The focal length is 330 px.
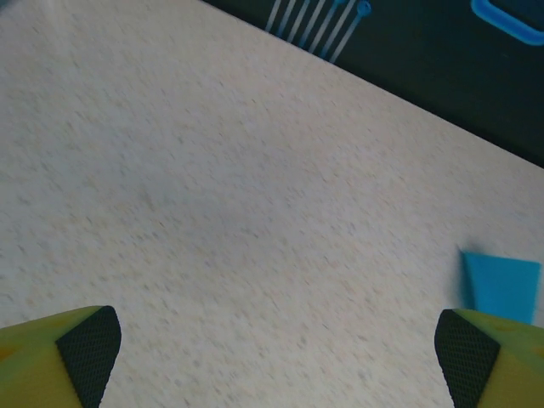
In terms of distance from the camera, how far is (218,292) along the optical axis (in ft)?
0.95

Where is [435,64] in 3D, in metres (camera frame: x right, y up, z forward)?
(0.250, 0.213, 0.502)

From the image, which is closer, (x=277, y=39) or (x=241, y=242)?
(x=241, y=242)

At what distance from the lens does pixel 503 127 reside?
56.7 centimetres

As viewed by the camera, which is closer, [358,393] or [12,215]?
[12,215]

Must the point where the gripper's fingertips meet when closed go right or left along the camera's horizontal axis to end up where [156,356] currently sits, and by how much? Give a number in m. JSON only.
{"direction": "left", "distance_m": 0.090}

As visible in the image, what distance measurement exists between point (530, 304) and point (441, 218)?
133 millimetres

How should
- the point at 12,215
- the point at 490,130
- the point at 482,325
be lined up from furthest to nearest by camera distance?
the point at 490,130 → the point at 12,215 → the point at 482,325

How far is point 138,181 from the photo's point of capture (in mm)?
314

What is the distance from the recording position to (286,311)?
0.30 metres

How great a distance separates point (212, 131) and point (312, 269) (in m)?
0.19

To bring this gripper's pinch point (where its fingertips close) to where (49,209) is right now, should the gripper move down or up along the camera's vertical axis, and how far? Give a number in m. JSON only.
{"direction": "up", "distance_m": 0.029}

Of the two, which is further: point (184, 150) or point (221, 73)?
point (221, 73)

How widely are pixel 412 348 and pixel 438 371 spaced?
0.03 m

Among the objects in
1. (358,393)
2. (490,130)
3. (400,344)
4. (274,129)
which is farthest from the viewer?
(490,130)

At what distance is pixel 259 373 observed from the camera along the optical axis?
271mm

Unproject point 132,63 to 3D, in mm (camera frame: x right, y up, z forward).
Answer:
(-161, 162, 379)

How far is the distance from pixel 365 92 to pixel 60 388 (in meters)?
0.52

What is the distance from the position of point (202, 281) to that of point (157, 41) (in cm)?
30.6

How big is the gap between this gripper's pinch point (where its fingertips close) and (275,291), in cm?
22.2

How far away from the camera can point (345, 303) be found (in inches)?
12.96

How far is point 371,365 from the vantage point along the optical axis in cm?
30.8

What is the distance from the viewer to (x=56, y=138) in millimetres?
306

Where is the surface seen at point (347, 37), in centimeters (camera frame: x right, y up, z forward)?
(11.3, 24.8, 49.2)

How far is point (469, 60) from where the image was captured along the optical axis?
48.8cm

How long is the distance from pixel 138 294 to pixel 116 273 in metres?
0.03

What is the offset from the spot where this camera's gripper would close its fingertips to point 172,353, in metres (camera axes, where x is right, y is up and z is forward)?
(-0.079, -0.082, 0.163)
